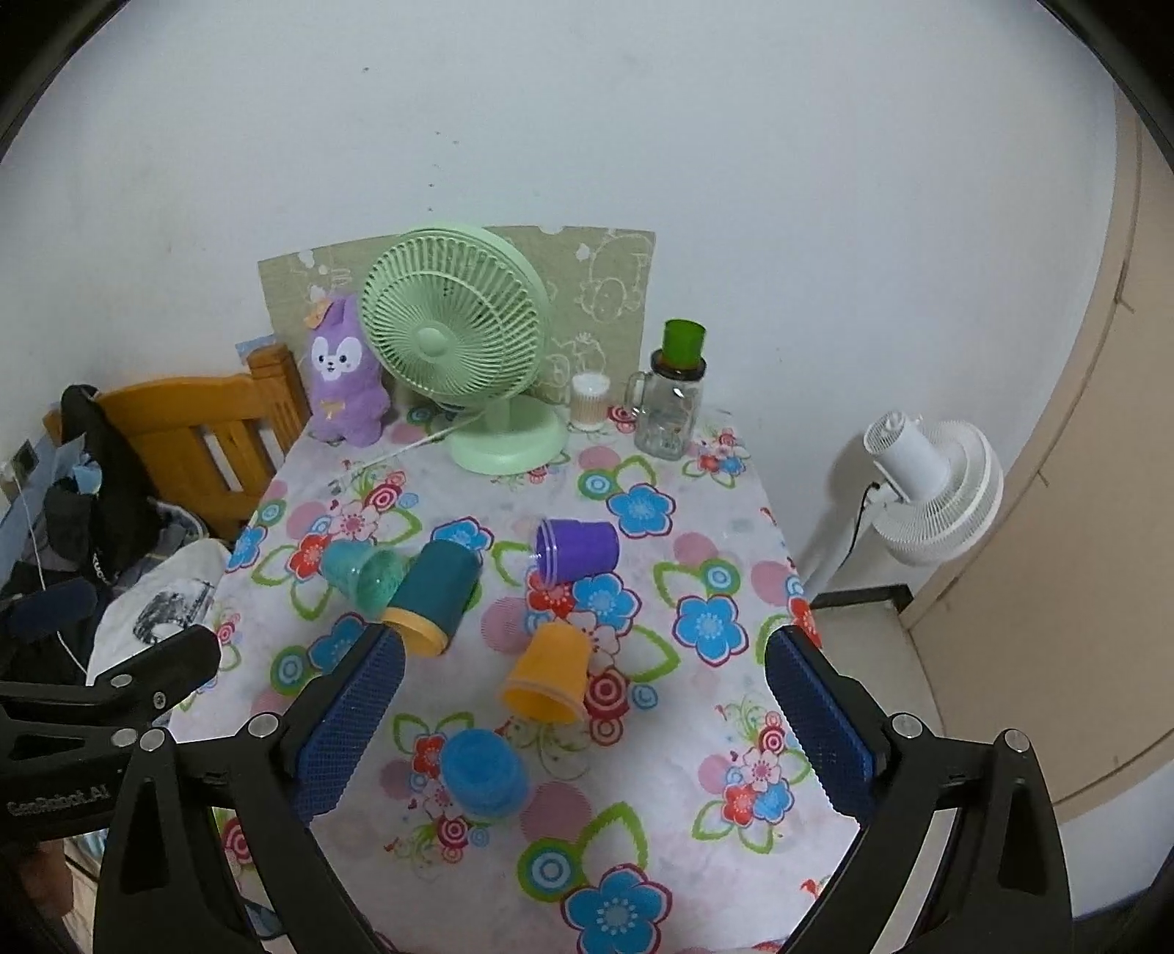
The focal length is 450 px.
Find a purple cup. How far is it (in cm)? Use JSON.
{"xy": [577, 547], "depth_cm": 43.4}
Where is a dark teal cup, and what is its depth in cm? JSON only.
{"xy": [434, 588], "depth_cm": 39.9}
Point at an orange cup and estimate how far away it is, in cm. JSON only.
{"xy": [551, 672], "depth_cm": 33.4}
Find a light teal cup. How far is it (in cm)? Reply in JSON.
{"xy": [364, 569], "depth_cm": 38.8}
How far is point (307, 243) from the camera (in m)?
0.486
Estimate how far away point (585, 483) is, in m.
0.582
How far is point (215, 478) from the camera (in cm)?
74.2
